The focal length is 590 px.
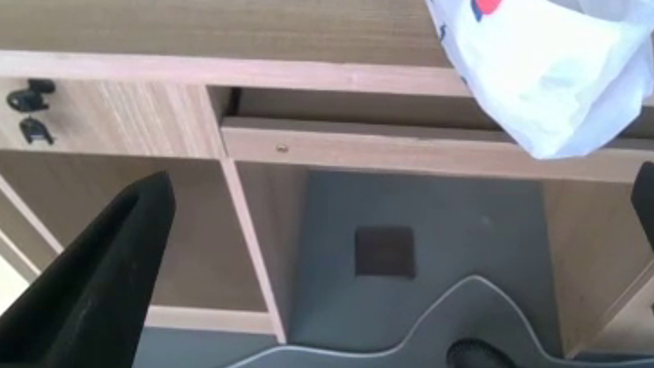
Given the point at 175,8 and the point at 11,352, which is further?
the point at 175,8

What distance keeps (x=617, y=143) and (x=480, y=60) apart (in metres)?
0.23

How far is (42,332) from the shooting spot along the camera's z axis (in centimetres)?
9.0

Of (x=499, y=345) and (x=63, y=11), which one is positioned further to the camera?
(x=499, y=345)

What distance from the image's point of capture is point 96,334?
9.3cm

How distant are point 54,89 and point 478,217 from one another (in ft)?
2.82

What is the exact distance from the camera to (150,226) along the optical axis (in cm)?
11.9

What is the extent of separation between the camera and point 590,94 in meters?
0.37

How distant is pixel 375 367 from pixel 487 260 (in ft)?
0.98

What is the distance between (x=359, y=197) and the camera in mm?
1209

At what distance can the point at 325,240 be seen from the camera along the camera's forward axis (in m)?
1.16

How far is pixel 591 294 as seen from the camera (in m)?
0.89

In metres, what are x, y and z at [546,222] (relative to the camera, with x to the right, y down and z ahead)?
(0.435, 0.078, 1.161)

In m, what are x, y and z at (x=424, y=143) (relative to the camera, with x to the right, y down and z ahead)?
(0.089, -0.036, 0.542)

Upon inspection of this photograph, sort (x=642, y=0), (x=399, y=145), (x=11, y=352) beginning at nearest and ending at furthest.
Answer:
(x=11, y=352), (x=642, y=0), (x=399, y=145)

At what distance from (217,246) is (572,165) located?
64.6 centimetres

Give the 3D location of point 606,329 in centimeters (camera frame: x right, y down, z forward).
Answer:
(42.6, 22.2, 88.2)

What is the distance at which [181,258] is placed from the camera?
3.337ft

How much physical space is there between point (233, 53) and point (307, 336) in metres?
0.70

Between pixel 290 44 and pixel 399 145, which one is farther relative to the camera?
pixel 399 145

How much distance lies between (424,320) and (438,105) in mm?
606

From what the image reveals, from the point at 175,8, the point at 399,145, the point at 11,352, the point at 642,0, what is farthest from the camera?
the point at 399,145

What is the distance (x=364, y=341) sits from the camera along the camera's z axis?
1041 millimetres
